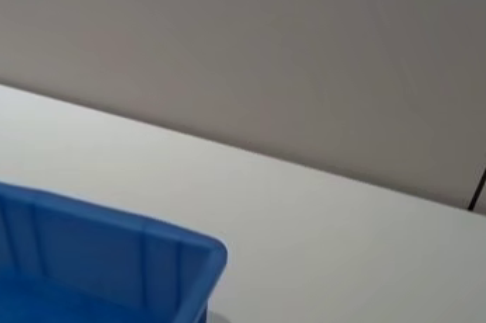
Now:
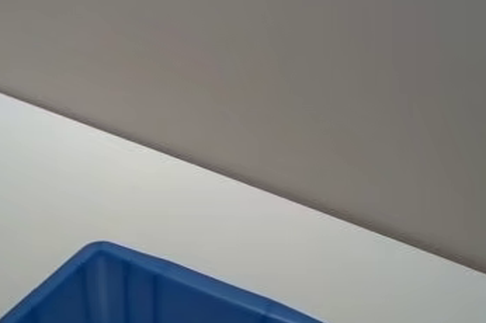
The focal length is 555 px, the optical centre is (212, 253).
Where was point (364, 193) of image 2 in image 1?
[252, 117]
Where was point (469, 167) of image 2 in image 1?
[346, 80]
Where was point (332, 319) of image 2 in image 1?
[224, 240]
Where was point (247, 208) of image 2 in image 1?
[140, 144]
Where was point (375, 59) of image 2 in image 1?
out of view
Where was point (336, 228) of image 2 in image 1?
[229, 155]
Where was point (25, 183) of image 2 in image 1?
out of view
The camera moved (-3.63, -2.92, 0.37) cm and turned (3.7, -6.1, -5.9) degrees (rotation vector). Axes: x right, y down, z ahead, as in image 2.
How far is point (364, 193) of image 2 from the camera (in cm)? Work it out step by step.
Same point in image 1: (252, 117)
Lens distortion: small
Corrected for the turn = (252, 117) rotated by (-3.7, 6.1, 5.9) degrees = (323, 161)
Shift in x = 323 - 364 = -41 px
Pixels from centre = 323 - 212 = 111 px
Depth = (focal length × move right - pixels from centre × move ahead) / shift = (555 × (-3.63) - 111 × 0.37) / (-41) = (-2014.65 - 41.07) / (-41) = -2055.72 / (-41) = 50.1 cm
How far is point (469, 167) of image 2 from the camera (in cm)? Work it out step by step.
Same point in image 1: (346, 80)
Lens distortion: small
Corrected for the turn = (346, 80) rotated by (-3.7, 6.1, 5.9) degrees = (423, 131)
Shift in x = 423 - 469 = -46 px
Pixels from centre = 423 - 212 = 211 px
Depth = (focal length × move right - pixels from centre × move ahead) / shift = (555 × (-3.63) - 211 × 0.37) / (-46) = (-2014.65 - 78.07) / (-46) = -2092.72 / (-46) = 45.5 cm
